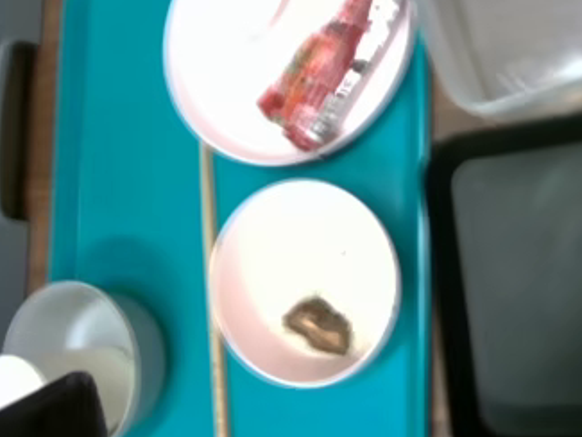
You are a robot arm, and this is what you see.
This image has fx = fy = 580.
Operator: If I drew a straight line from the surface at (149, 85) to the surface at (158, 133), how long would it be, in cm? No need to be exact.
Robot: 4
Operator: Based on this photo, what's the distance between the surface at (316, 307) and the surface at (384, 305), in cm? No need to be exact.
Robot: 4
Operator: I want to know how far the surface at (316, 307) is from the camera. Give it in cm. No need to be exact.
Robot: 36
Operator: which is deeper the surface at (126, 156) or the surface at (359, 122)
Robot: surface at (126, 156)
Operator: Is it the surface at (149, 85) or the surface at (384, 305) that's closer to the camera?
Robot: surface at (384, 305)
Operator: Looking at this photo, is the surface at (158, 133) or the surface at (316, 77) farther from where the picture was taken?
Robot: surface at (158, 133)
